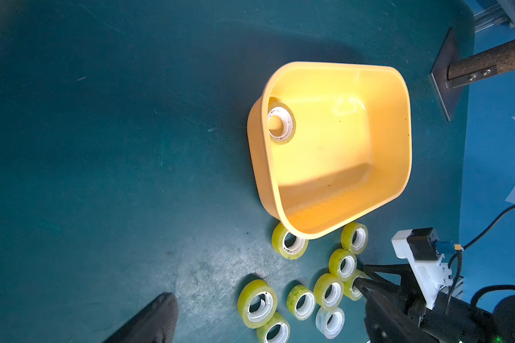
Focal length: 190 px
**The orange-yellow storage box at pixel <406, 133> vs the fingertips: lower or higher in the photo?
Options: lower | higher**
higher

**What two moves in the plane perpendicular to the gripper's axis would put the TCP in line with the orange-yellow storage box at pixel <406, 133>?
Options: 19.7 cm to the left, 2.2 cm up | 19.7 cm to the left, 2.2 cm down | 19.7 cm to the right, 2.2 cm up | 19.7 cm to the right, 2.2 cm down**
19.7 cm to the right, 2.2 cm up

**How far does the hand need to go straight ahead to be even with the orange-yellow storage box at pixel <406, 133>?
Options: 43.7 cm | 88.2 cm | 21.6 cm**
21.6 cm

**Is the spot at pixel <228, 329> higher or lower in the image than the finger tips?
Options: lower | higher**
lower

